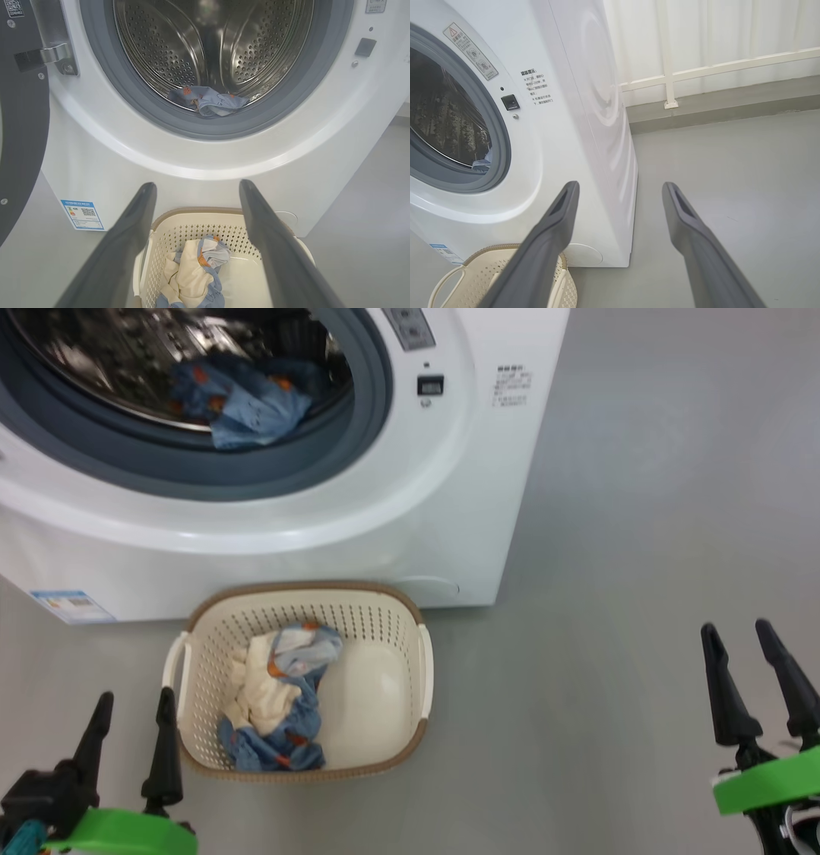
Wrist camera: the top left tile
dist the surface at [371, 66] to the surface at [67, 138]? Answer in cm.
46.9 cm
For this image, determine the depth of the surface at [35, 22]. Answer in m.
0.221 m
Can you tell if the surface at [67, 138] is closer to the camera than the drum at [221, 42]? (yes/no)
yes
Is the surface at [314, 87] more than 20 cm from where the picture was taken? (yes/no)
yes
